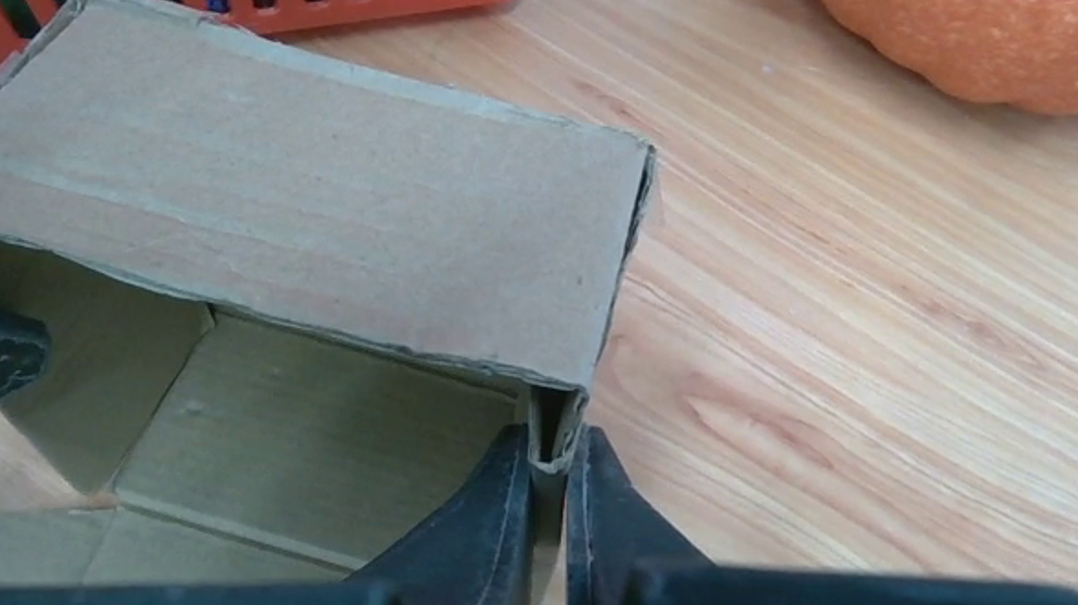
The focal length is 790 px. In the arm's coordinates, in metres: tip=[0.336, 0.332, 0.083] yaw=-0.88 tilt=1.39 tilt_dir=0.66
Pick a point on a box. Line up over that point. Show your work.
Box: at (307, 241)
Where the gripper would land: (512, 451)
Offset right in the image ≈ -0.035 m
Offset up in the image ≈ 0.013 m
Image right, in the arm's axes = (cos(yaw), sin(yaw)) = (cos(-0.88), sin(-0.88)) = (0.637, -0.771)
Image up, in the arm's axes = (-sin(yaw), cos(yaw)) = (0.771, 0.637)
Move = offset right × image right + offset up × image up = -0.035 × (0.637, -0.771) + 0.013 × (0.771, 0.637) = (-0.012, 0.035) m
Target = tip + move = (0.336, 0.332) + (-0.012, 0.035) = (0.324, 0.367) m
Length of the move = √((-0.012)² + 0.035²) = 0.037 m
Lined up before the move (within 0.02 m)? 0.037 ≥ 0.02, so no
